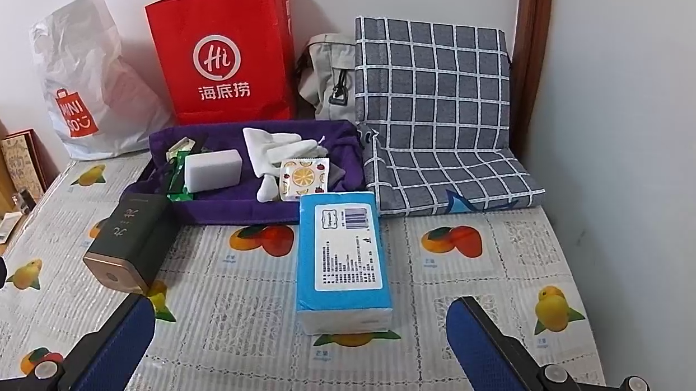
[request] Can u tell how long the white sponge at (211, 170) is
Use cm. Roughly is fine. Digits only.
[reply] 8
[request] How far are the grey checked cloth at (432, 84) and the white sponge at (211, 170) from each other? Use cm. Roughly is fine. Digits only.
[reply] 36
